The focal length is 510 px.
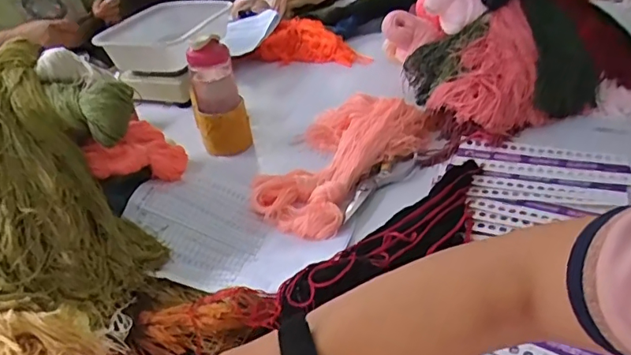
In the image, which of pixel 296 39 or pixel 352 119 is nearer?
pixel 352 119

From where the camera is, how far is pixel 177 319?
1.774 ft

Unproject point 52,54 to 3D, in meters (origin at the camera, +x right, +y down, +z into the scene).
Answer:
(-0.342, -0.161, 0.671)

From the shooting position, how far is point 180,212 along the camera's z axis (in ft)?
2.241

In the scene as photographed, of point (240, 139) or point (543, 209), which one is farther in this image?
point (240, 139)

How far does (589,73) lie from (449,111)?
27.2 centimetres

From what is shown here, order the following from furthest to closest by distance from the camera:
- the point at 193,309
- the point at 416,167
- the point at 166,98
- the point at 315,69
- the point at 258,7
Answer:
1. the point at 258,7
2. the point at 315,69
3. the point at 166,98
4. the point at 416,167
5. the point at 193,309

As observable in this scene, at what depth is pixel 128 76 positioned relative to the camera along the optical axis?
1.088 meters

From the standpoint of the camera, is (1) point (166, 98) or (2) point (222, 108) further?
(1) point (166, 98)

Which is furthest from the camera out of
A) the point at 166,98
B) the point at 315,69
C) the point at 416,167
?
the point at 315,69

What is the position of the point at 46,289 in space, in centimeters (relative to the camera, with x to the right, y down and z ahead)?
(-26.9, 11.2, 52.5)

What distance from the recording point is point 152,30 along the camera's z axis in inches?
46.77

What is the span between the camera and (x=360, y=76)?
4.024 ft

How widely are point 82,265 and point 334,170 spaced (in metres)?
0.368

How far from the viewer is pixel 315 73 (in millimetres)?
1269

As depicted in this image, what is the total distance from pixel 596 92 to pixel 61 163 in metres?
0.872

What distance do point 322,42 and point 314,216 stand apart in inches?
29.62

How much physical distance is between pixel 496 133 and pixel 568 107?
0.163 metres

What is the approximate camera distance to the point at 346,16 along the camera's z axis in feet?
4.655

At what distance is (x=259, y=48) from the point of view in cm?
125.4

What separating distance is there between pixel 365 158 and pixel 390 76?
0.484 metres

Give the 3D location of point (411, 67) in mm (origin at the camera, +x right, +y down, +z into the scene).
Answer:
(190, -218, 991)

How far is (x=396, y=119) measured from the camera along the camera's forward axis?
2.744 ft
